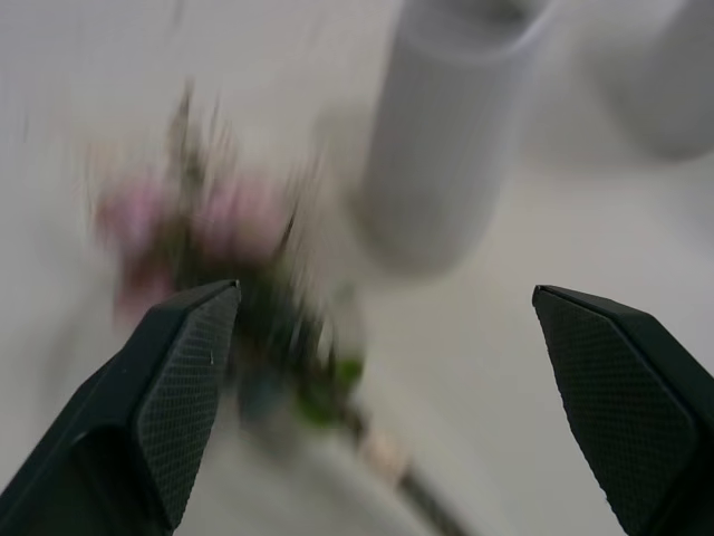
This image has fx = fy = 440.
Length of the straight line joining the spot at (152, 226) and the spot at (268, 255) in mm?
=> Around 54 mm, point to point.
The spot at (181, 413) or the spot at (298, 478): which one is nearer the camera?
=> The spot at (181, 413).
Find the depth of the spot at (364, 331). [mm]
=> 240 mm, roughly.
